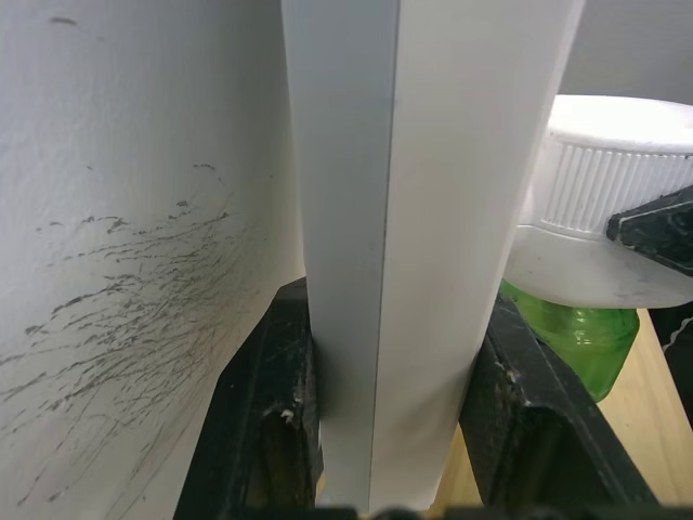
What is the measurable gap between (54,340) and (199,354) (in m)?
0.042

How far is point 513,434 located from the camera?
60 mm

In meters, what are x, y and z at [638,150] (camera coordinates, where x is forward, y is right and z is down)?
(0.084, 0.059, -0.022)

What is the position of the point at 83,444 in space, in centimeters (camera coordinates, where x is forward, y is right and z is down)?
(8.0, -5.0, 3.5)

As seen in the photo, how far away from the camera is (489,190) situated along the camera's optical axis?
0.054 metres

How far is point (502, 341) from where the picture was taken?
0.066 metres

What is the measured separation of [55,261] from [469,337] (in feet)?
0.214

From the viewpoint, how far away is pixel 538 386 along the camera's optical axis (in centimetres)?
5.9

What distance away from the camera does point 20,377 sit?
0.213ft

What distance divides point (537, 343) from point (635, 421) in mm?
388

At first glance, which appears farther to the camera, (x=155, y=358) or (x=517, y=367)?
(x=155, y=358)

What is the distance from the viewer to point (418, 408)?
0.073 m

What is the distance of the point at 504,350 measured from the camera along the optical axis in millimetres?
64

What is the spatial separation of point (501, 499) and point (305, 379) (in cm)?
3.5

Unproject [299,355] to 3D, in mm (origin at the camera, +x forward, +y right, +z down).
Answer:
(64, -7, 15)

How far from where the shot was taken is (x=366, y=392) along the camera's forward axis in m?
0.070

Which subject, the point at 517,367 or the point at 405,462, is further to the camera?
the point at 405,462

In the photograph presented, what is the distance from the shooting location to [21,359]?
0.064 m

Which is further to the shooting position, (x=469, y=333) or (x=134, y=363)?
(x=134, y=363)

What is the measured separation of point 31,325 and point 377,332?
53 mm
